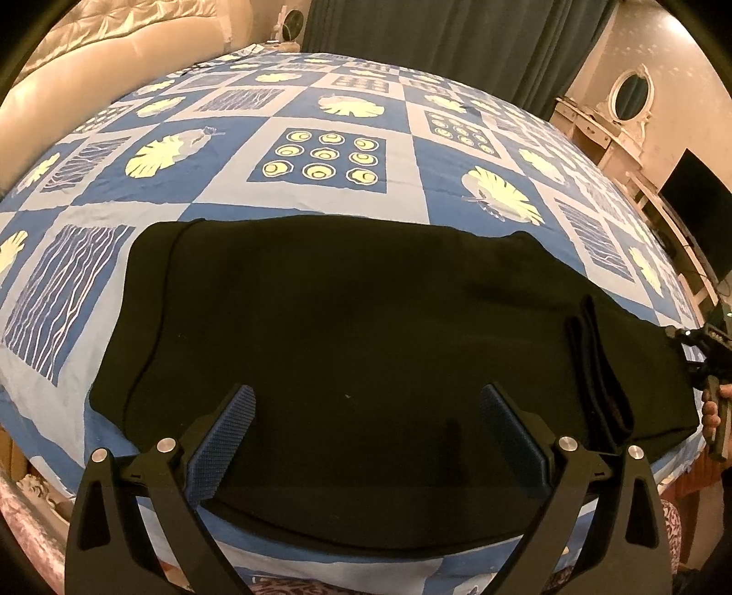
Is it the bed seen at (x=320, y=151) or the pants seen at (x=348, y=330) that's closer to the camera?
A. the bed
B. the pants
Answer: B
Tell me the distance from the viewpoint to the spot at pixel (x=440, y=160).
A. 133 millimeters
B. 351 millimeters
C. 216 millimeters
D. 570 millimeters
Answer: B
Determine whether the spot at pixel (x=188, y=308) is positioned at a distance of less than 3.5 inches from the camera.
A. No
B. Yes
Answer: A
